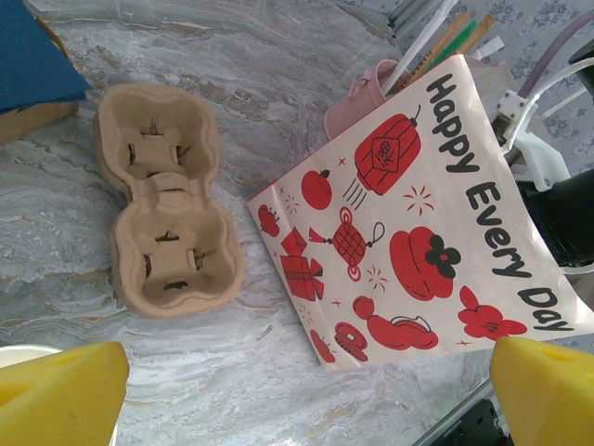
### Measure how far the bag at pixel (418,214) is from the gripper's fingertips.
0.176 meters

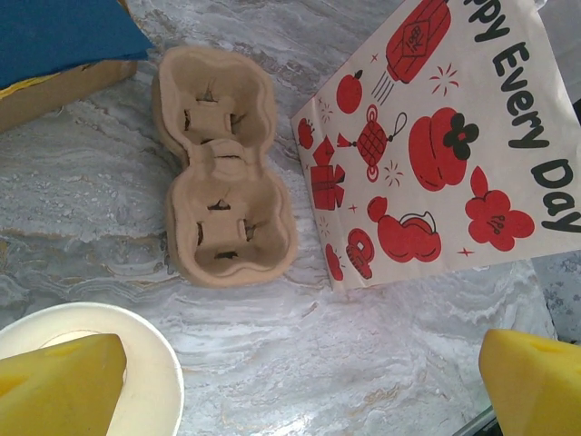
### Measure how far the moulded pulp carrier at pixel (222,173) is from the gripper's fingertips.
0.229 meters

